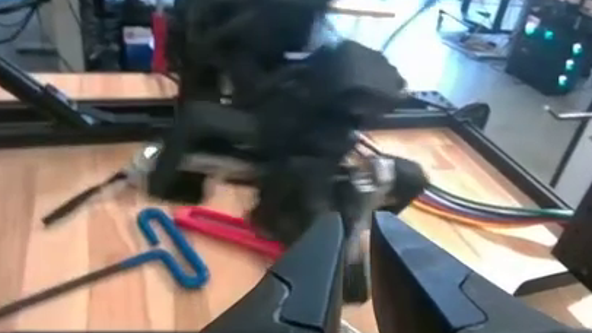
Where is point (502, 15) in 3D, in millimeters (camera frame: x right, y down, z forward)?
(1667, -1217, 3678)

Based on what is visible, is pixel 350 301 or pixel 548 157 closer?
pixel 350 301

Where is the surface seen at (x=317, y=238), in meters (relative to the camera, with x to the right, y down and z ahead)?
(0.004, 0.013, 0.088)

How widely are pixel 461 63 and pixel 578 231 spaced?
3.393 metres

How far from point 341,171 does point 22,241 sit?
291mm

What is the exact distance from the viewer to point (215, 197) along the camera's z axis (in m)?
0.492

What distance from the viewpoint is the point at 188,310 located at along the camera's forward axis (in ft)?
1.224

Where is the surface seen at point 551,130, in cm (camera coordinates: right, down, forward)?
(153.0, -21.3, 272.9)

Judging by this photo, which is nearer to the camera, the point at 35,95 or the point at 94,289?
the point at 94,289

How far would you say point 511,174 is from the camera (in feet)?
1.966

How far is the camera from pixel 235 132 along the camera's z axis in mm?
245

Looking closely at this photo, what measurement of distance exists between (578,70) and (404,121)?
310.9 centimetres

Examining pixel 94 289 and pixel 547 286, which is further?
pixel 547 286

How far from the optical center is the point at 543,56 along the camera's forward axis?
3204mm

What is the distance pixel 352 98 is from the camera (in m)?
0.271

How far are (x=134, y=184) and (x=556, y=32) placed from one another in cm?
339.2

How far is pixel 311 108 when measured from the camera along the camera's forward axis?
28.1 centimetres

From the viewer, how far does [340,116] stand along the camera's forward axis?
281 mm

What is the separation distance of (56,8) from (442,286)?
6.197 ft

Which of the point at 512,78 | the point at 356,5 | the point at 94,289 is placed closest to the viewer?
the point at 94,289

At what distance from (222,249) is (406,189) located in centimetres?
18.7

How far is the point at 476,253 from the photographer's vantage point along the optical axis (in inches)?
18.60

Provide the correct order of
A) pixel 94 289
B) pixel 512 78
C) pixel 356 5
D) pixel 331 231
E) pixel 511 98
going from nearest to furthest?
pixel 331 231
pixel 94 289
pixel 356 5
pixel 511 98
pixel 512 78
